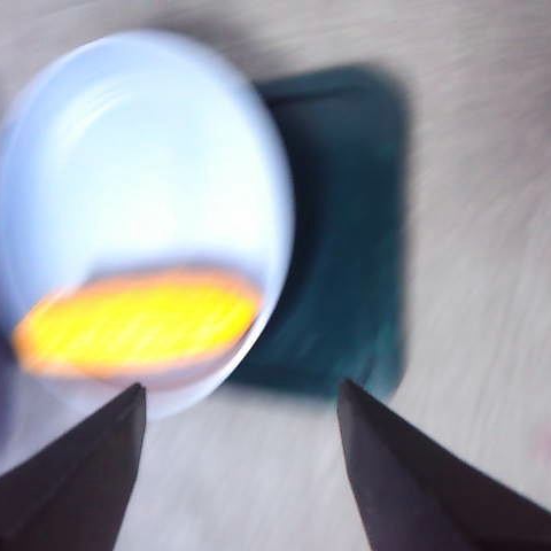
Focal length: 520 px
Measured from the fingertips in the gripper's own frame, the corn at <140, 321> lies 49 mm left, 39 mm down and 119 mm forward.
